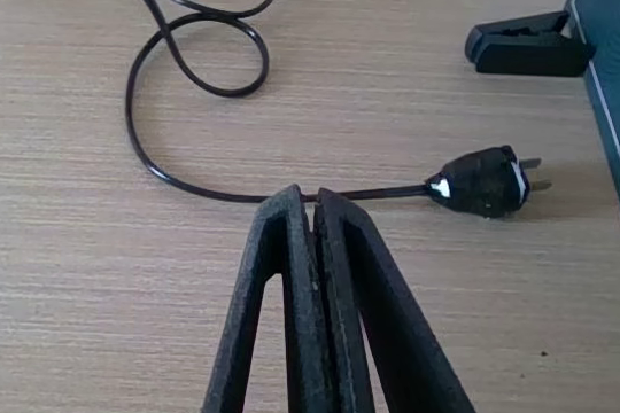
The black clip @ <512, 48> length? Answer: It's 2.7 in long.
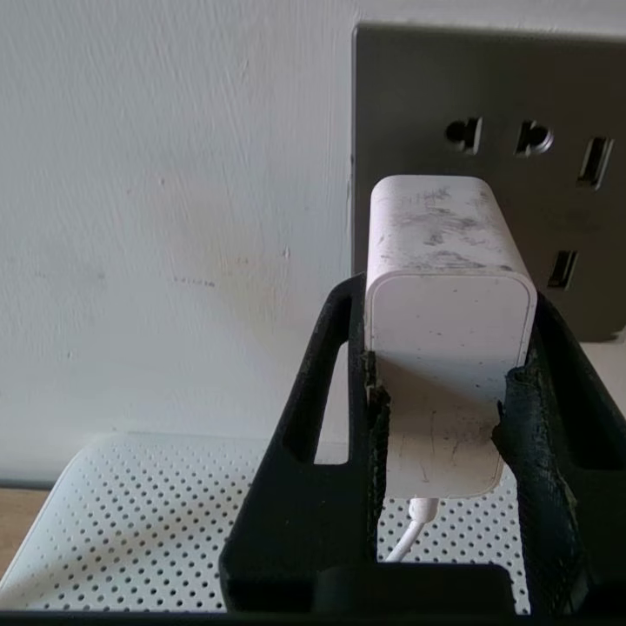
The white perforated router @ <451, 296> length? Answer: It's 2.8 in long.
